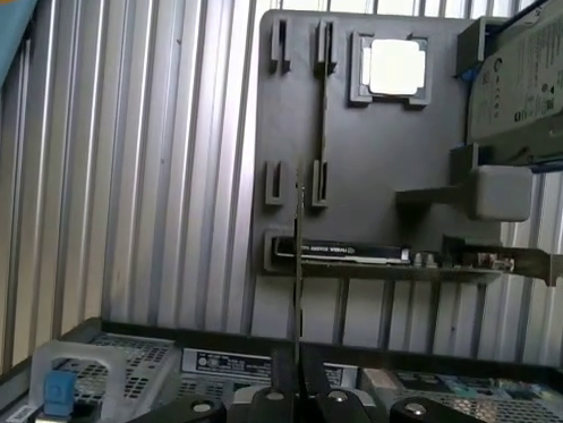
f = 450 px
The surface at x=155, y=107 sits 0.366 m from the camera.
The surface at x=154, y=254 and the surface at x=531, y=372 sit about 0.326 m from each other.
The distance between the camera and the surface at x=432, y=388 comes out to 0.331 m.
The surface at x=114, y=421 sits 0.218 m from the camera.
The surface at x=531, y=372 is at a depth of 0.368 m.
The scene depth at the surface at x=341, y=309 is 0.379 m.
